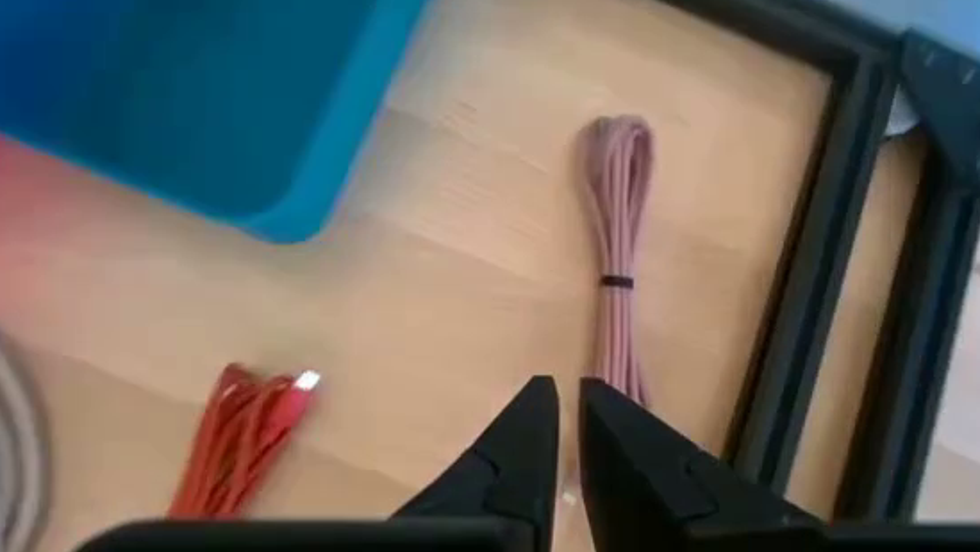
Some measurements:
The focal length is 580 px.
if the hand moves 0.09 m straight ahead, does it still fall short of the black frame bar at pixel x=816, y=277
Yep.
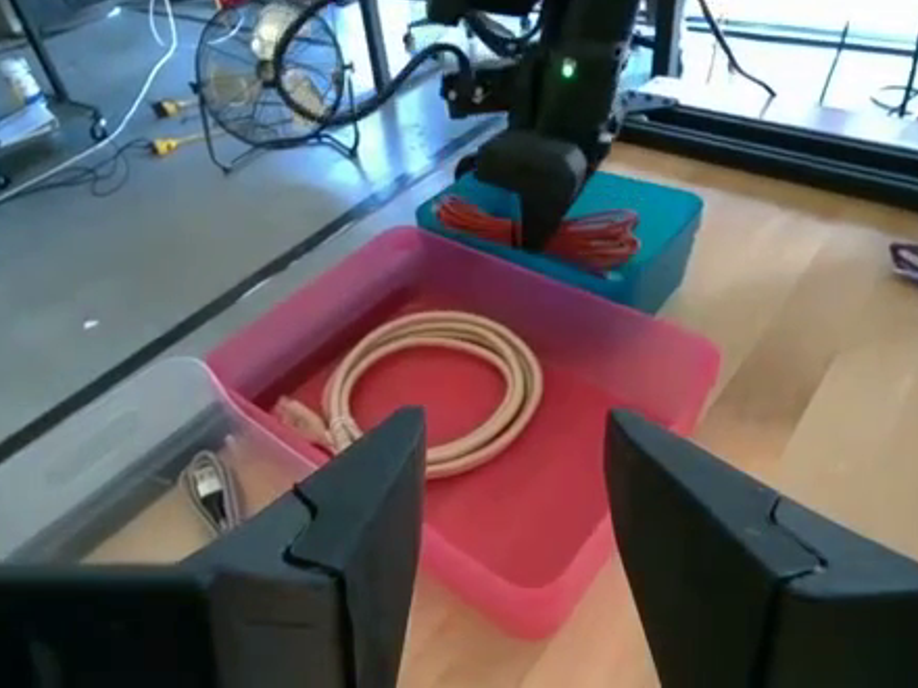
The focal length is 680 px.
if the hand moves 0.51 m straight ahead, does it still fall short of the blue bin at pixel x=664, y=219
Nope.
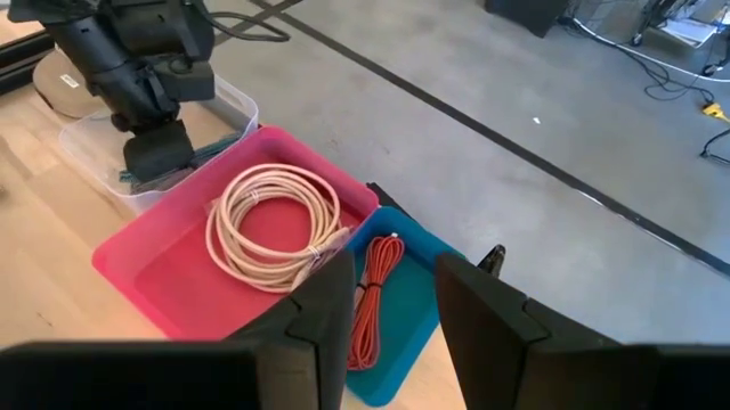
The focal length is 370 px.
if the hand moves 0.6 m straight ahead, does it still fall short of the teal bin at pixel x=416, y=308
Nope.
